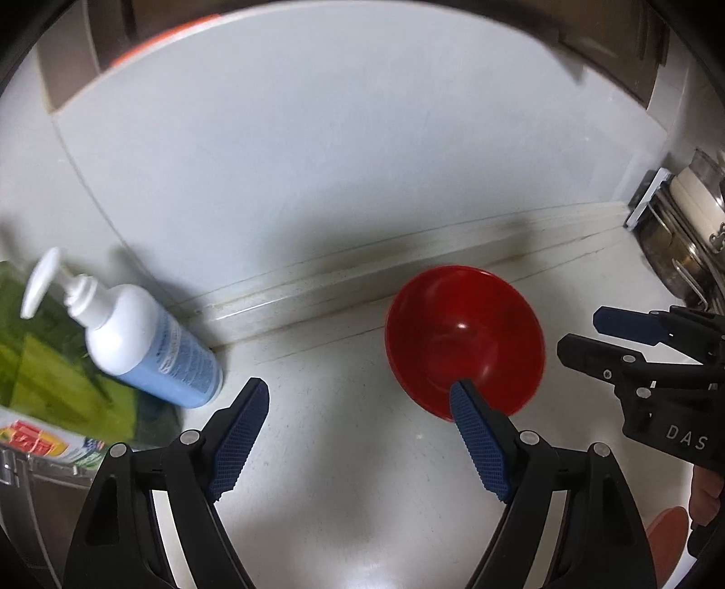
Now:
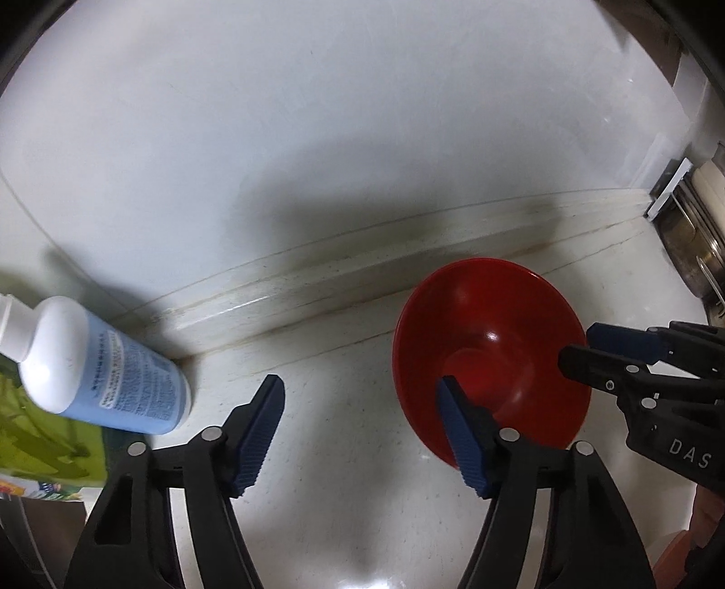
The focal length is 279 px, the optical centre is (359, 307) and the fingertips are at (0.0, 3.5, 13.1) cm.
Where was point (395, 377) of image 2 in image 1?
[389, 359]
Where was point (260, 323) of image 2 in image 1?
[282, 317]
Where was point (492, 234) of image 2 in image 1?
[469, 248]
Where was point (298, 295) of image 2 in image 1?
[314, 295]
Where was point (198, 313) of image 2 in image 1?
[234, 308]
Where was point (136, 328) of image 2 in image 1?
[181, 318]
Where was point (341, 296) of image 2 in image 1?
[346, 298]
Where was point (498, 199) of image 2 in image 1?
[473, 219]
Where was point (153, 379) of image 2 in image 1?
[198, 355]
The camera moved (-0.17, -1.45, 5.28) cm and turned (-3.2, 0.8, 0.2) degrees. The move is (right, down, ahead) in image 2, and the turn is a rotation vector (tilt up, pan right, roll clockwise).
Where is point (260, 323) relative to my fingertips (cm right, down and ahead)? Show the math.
Same point in image 1: (282, 317)
Lens distortion: small
With the camera's turn undone = (282, 317) rotated by (3.2, -0.8, -0.2) degrees = (278, 302)
Parallax in y = 302 - 323 = -21 px
Pixels from centre = 302 - 307 = -5 px
Depth = (focal length · move down - pixels from centre · move ahead) / parallax = (279 · (-1.45) - (-5) · 5.28) / (-21) = (-404.55 - (-26.4)) / (-21) = -378.15 / (-21) = 18.0 cm
Right of the camera ≈ -6.7 cm
Down from the camera ≈ 1.1 cm
From the fingertips = (right, down, depth) - fingertips = (-6.7, 1.1, 18.0) - (0.0, 3.5, 13.1) = (-6.7, -2.4, 4.9) cm
If I closed now, would that point be between the fingertips? no
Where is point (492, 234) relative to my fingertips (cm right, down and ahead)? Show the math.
Same point in image 1: (469, 248)
Lens distortion: too large to triangulate
Estimated depth ≈ 18.8 cm
Right of the camera ≈ 10.0 cm
Down from the camera ≈ -5.5 cm
From the fingertips = (right, down, depth) - fingertips = (10.0, -5.5, 18.8) - (0.0, 3.5, 13.1) = (10.0, -9.0, 5.7) cm
If I closed now, would that point be between the fingertips? no
